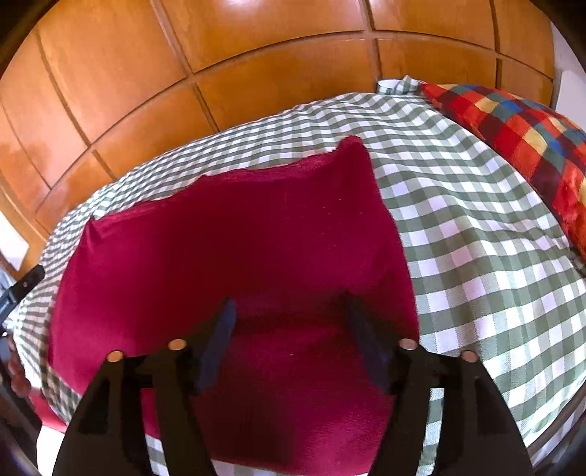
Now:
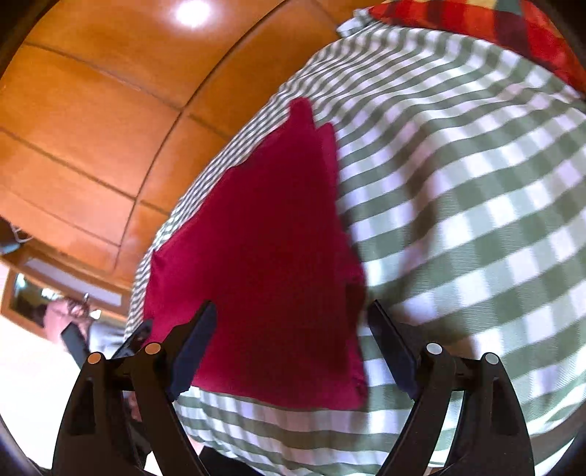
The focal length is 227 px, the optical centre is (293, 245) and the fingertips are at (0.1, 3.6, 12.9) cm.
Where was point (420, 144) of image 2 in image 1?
[460, 244]
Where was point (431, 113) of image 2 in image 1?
[471, 220]
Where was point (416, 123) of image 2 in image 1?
[459, 224]
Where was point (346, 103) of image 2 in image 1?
[387, 166]
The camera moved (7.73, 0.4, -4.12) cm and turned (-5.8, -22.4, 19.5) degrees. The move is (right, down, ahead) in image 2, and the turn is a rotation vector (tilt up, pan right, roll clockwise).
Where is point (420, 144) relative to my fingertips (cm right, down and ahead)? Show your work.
In image 1: (460, 244)
Lens distortion: too large to triangulate
Estimated depth ≈ 11.9 cm
Right of the camera ≈ 8.2 cm
Down from the camera ≈ -6.5 cm
From the fingertips = (right, down, depth) − fingertips = (8.2, -6.5, 11.9) − (0.1, 3.6, 12.9) = (8.1, -10.1, -1.0) cm
Between the fingers? no
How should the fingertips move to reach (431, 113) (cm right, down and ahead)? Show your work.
In image 1: (471, 220)
Lens distortion: too large to triangulate
Estimated depth ≈ 11.6 cm
Right of the camera ≈ 9.6 cm
Down from the camera ≈ -9.2 cm
From the fingertips = (right, down, depth) − fingertips = (9.6, -9.2, 11.6) − (0.1, 3.6, 12.9) = (9.5, -12.8, -1.3) cm
Between the fingers? no
